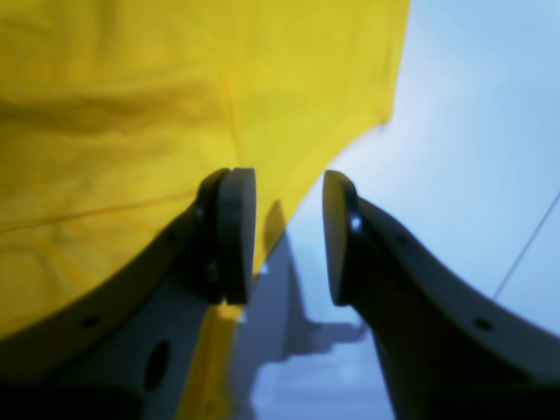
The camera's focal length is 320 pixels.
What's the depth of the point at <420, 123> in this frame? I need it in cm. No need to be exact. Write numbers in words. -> Twenty-one centimetres
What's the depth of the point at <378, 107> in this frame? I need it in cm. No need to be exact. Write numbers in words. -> Twenty centimetres
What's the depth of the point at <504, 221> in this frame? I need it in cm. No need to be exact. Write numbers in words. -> Twenty-one centimetres
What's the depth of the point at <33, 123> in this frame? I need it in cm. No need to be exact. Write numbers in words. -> Eighteen centimetres
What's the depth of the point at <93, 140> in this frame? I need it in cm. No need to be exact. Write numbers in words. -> Nineteen centimetres
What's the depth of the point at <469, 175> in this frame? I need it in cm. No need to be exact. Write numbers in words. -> Twenty-one centimetres
